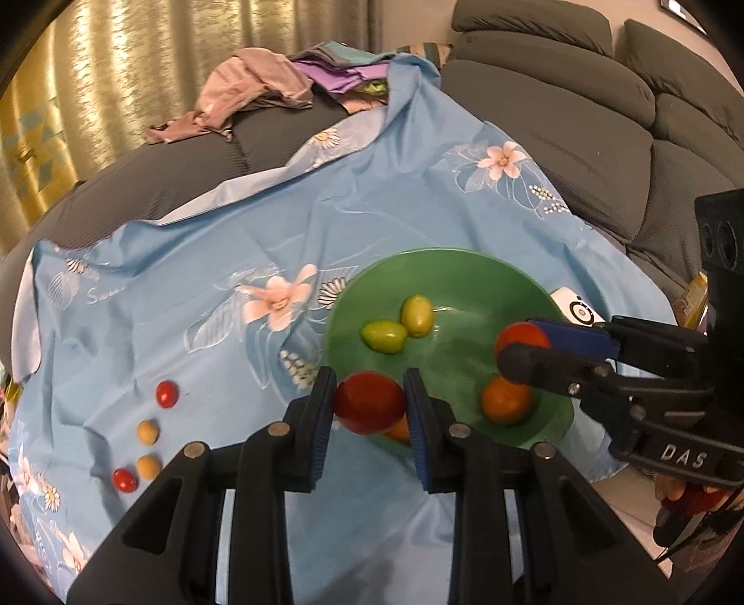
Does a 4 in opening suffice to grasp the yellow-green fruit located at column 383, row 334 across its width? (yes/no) Yes.
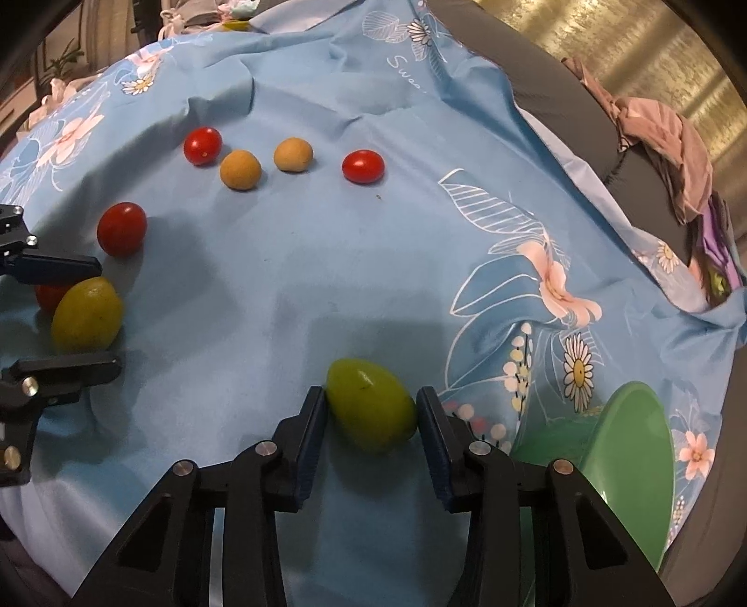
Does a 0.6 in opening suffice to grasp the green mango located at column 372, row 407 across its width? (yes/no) No.
